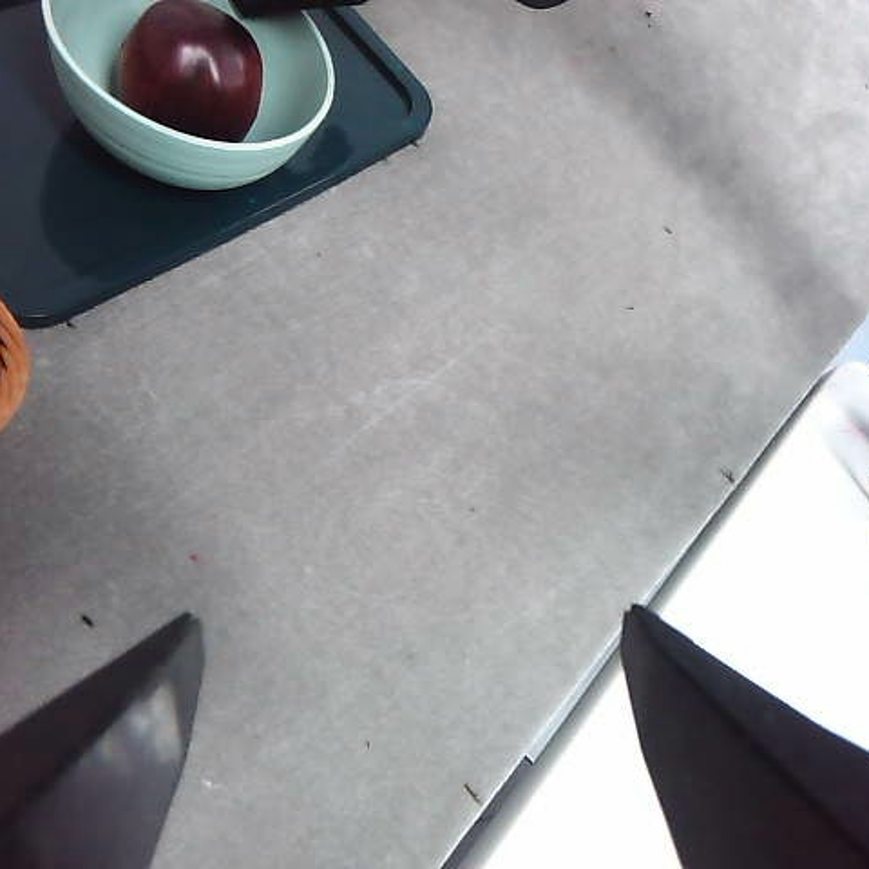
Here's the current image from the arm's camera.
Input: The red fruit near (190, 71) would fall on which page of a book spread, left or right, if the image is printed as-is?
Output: Left
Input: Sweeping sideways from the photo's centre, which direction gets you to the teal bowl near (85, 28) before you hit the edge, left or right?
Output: Left
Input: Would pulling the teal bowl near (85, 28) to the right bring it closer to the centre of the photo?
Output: Yes
